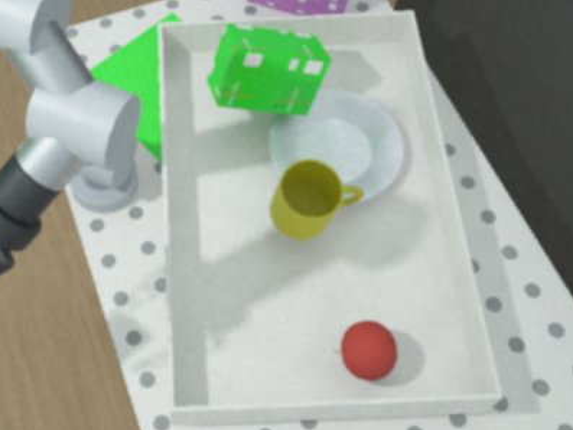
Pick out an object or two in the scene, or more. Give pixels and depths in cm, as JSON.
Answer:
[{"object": "plate", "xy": [341, 140], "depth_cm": 127.8}]

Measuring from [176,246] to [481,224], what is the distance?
43.9cm

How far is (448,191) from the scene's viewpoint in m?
1.188

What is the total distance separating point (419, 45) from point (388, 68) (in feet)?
0.259

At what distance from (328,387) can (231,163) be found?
0.356 meters

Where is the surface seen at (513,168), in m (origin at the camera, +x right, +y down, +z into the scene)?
(0.390, -0.084, 1.506)

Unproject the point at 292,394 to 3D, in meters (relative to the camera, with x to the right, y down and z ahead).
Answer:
(0.006, 0.232, 1.105)

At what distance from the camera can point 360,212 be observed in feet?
4.038

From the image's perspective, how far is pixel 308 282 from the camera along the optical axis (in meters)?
1.176

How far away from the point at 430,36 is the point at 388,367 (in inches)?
30.41

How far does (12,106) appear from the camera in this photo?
2002mm

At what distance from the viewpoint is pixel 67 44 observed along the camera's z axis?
751mm

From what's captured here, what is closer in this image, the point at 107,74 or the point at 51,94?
the point at 51,94

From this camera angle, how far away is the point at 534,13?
4.237ft

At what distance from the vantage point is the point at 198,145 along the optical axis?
1.259 metres

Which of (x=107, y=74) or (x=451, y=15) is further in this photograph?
(x=451, y=15)

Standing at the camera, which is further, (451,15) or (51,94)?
(451,15)

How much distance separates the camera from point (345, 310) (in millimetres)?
1163
